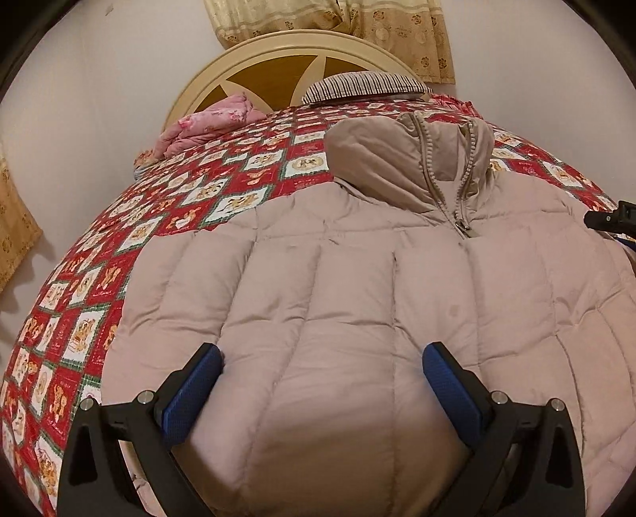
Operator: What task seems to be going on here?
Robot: A puffy jacket appears to be getting handled on a bed, possibly to fold it.
Operator: What's the camera depth reading for point (377, 241)? A rough figure will do.
Robot: 163mm
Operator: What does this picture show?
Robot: A pale, puffy quilted jacket with a high zippered collar is spread out on a bed with a red patterned cover, with black gripper fingers with blue pads in front of it.
Operator: Which is more close to camera, the striped pillow at pixel (357, 85) or point (198, 385)?
Robot: Point (198, 385)
